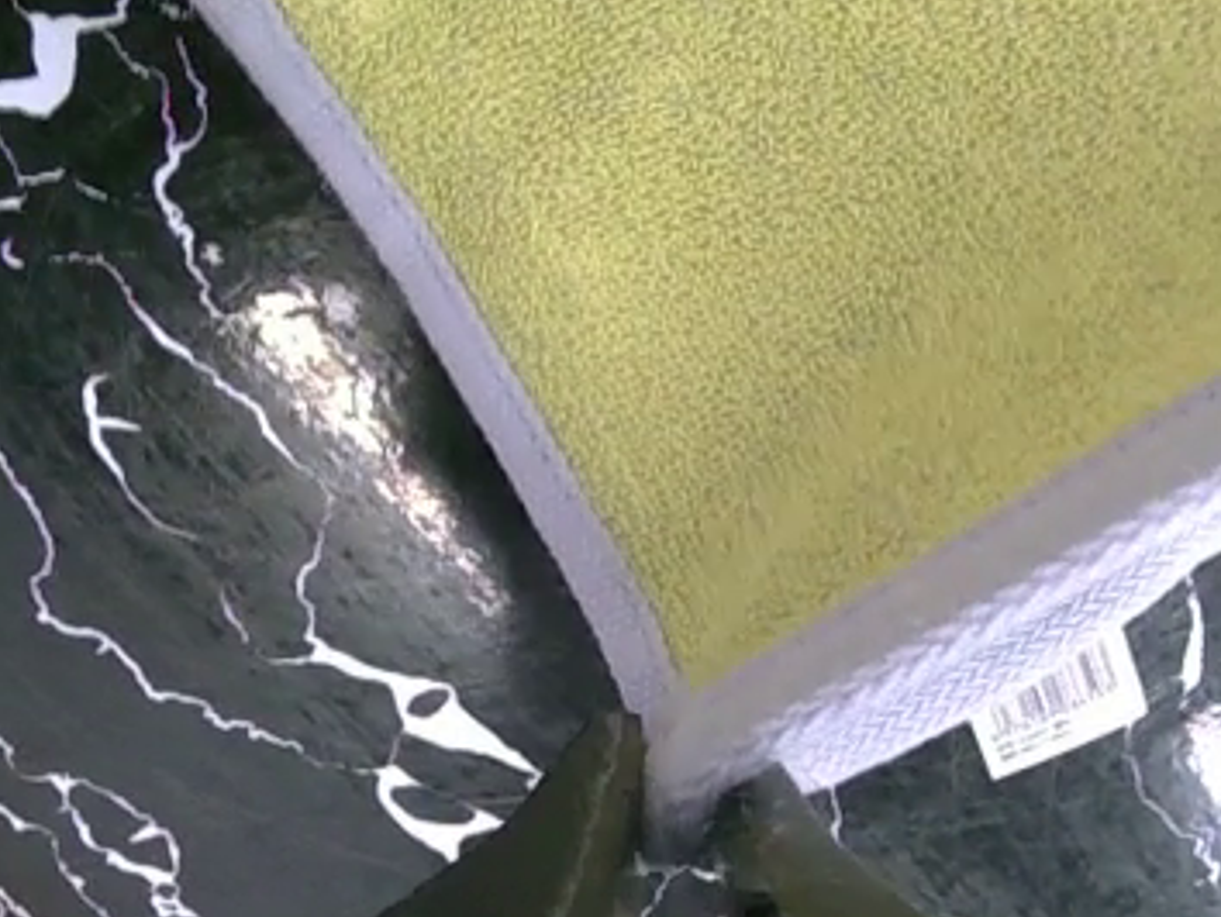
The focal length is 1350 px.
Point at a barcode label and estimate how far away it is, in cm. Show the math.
Pixel: (1084, 698)
Opposite edges: (980, 748), (1135, 671)
Size in pixels = √((1135 - 980)² + (748 - 671)²) = 173 px
Physical size ≈ 3.0 cm
Distance = focal length × physical size / size in pixels = 1350 × 3.0 / 173 = 23.4 cm
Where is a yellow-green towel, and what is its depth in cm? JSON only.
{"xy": [922, 180], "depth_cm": 16.5}
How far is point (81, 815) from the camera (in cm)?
22.1
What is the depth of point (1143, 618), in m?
0.233
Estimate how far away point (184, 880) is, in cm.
22.8
